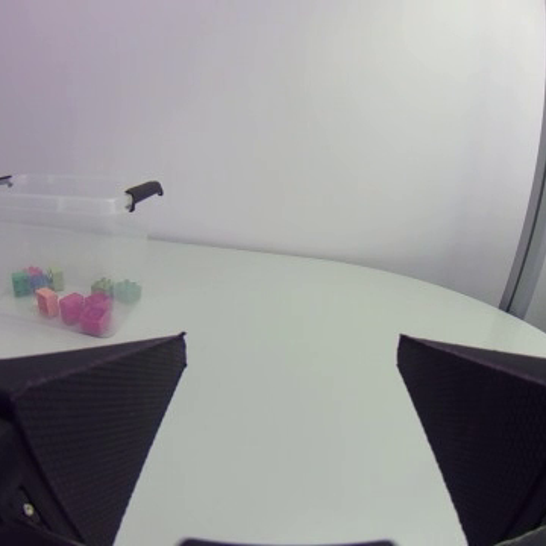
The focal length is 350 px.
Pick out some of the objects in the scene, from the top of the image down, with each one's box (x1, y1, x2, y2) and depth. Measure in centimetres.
1. green cube: [12, 271, 33, 297], 33.9 cm
2. green cube: [114, 279, 141, 303], 42.3 cm
3. pink cube: [35, 287, 59, 317], 35.3 cm
4. pink cube: [59, 293, 83, 326], 35.7 cm
5. pink cube: [80, 306, 111, 337], 36.8 cm

